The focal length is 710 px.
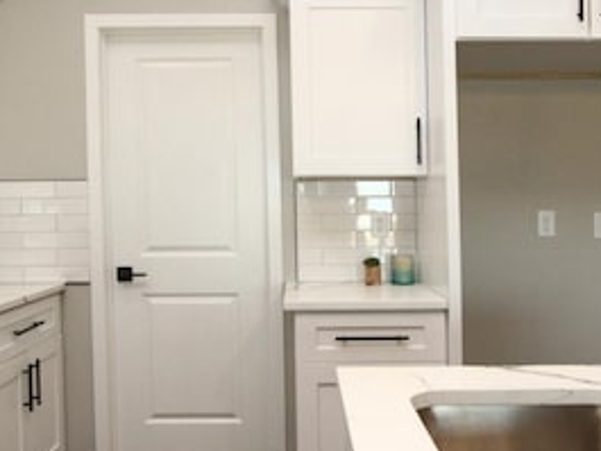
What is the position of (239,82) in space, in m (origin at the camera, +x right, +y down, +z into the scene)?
(-0.28, -0.65, 3.31)

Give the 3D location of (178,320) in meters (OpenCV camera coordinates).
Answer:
(-0.57, 0.45, 3.28)

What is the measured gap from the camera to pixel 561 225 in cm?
326

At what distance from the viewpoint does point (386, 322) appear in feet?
8.34

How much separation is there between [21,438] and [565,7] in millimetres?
2526

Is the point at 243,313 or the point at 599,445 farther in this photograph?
the point at 243,313

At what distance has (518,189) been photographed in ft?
10.7

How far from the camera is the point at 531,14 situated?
2.50 meters

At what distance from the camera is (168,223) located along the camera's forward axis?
329 cm

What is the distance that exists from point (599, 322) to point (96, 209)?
236 centimetres

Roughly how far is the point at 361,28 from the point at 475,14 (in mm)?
500

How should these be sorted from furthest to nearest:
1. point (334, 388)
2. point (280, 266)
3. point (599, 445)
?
point (280, 266) > point (334, 388) > point (599, 445)

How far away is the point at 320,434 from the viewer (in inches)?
99.5

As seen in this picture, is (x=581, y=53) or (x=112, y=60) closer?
(x=581, y=53)

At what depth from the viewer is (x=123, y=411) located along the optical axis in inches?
128

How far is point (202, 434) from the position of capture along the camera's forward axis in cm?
325

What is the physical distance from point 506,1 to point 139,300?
200cm

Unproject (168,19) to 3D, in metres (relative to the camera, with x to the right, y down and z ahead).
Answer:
(-0.59, -0.91, 3.22)

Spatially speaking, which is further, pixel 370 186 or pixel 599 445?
pixel 370 186

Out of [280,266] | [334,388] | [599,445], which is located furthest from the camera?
[280,266]

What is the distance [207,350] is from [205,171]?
827mm

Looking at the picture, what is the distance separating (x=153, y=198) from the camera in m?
3.30

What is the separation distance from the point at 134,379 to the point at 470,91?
6.65 feet
